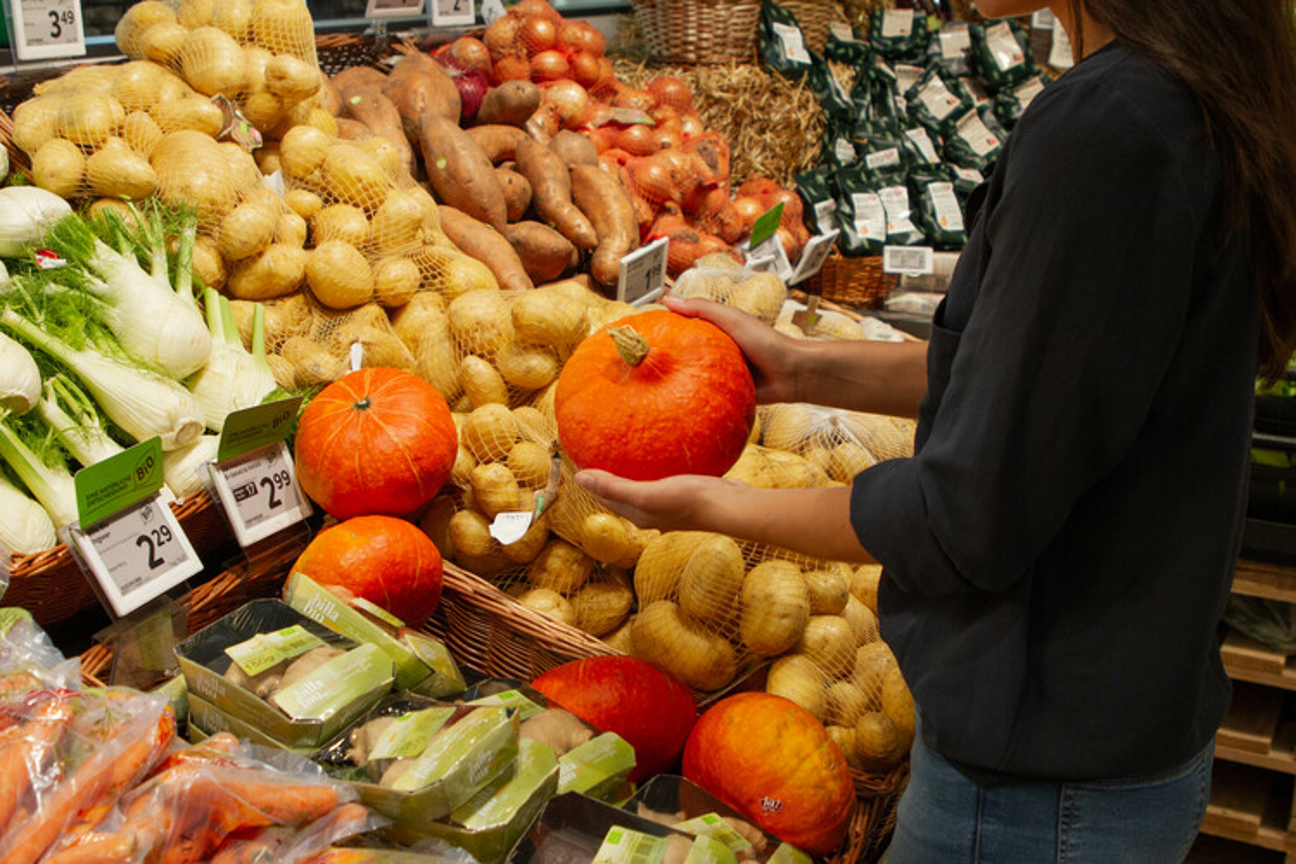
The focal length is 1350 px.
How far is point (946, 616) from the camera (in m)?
0.87
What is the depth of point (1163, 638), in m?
0.83
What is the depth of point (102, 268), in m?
1.35
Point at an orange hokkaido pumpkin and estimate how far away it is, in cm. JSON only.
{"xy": [655, 398], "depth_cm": 107.6}
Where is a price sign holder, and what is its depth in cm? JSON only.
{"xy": [128, 531], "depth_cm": 114.4}
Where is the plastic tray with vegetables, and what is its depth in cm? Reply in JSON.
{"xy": [284, 673], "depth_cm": 95.2}
